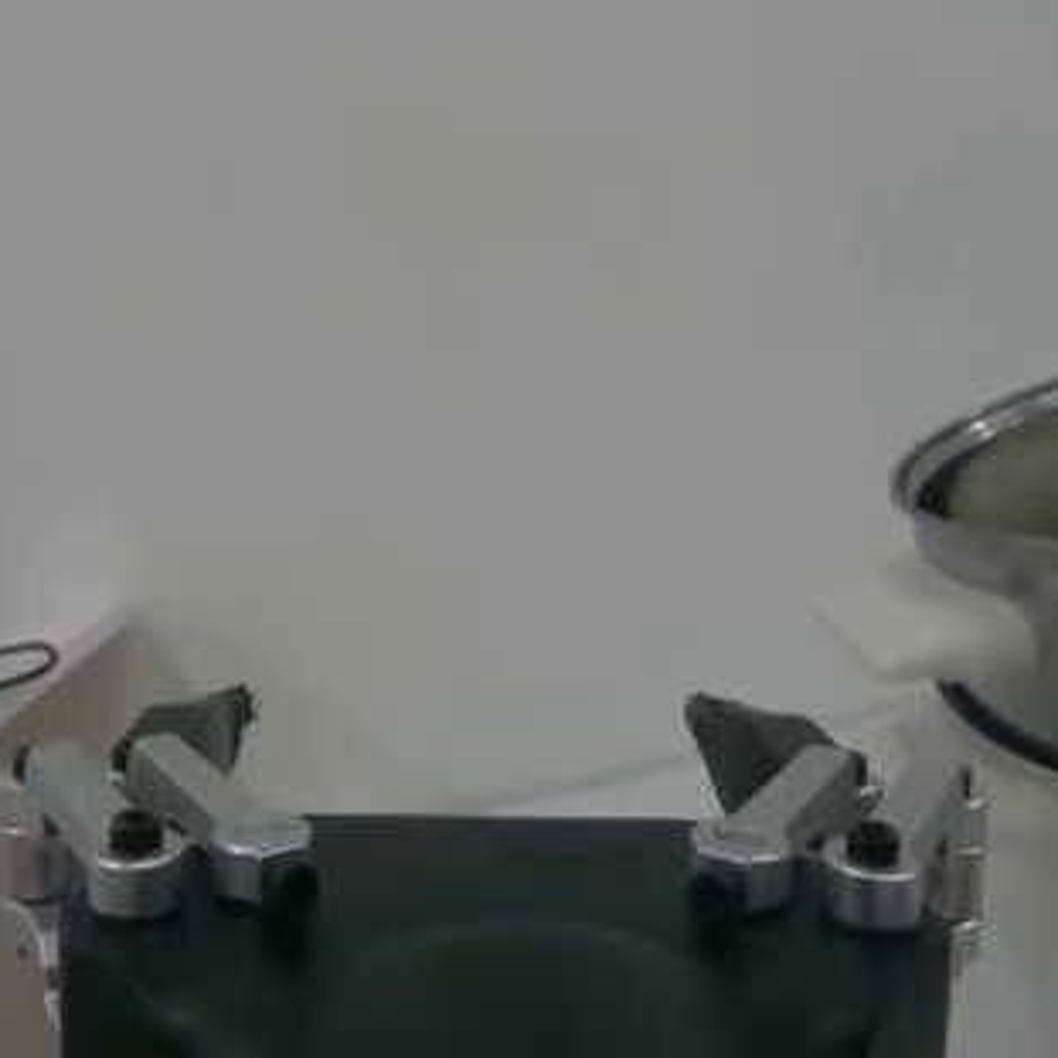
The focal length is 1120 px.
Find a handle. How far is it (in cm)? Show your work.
Pixel: (927, 631)
Edge pixels: (821, 624), (1018, 611)
Size in pixels = sqrt((1018 - 821)^2 + (624 - 611)^2) = 197 px
True size ≈ 6.0 cm
Distance from the camera = focal length * true size / size in pixels = 1120 * 6.0 / 197 = 34.1 cm
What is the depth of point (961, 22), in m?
0.664
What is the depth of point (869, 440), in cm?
70.1
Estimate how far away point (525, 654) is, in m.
0.752
